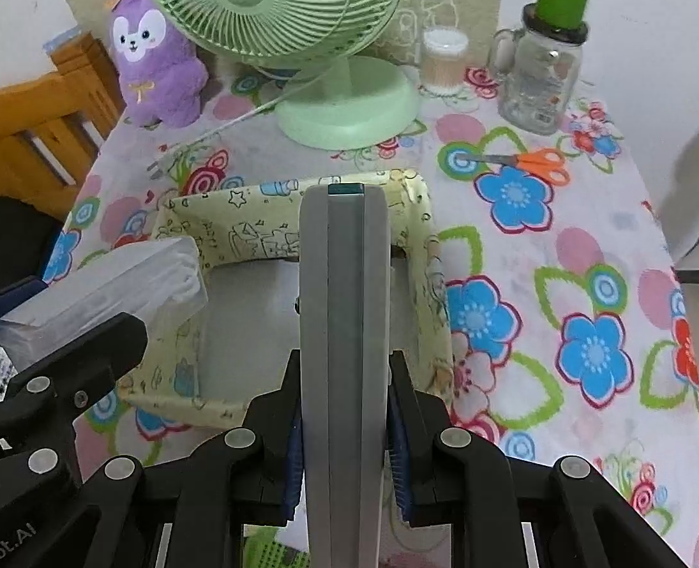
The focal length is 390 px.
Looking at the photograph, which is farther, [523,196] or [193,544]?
[523,196]

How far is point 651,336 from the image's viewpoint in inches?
10.96

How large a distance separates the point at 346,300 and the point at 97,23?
605mm

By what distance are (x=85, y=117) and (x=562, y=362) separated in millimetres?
802

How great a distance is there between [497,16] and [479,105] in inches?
5.21

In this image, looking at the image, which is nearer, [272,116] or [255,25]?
[255,25]

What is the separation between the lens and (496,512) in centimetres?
5.6

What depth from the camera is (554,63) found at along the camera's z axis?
307mm

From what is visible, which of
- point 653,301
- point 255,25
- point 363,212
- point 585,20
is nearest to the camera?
point 363,212

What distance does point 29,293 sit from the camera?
0.124 m

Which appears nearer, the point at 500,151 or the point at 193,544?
the point at 193,544

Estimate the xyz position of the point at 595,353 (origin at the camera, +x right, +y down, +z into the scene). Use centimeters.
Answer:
(20.7, 6.1, 28.1)

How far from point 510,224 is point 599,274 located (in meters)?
0.100

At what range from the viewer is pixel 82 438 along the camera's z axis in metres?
0.284

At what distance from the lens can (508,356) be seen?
0.290 meters

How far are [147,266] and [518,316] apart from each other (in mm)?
276

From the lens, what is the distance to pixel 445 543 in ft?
0.763

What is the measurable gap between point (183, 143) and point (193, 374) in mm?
305

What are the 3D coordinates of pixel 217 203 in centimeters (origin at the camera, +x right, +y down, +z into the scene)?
(-9.5, -5.7, 26.8)

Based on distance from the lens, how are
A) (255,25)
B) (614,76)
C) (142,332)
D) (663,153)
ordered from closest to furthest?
1. (142,332)
2. (255,25)
3. (614,76)
4. (663,153)

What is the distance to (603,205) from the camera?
343 millimetres

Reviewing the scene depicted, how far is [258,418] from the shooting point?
0.281ft

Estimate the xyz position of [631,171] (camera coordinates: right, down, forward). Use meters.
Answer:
(0.332, -0.126, 0.360)
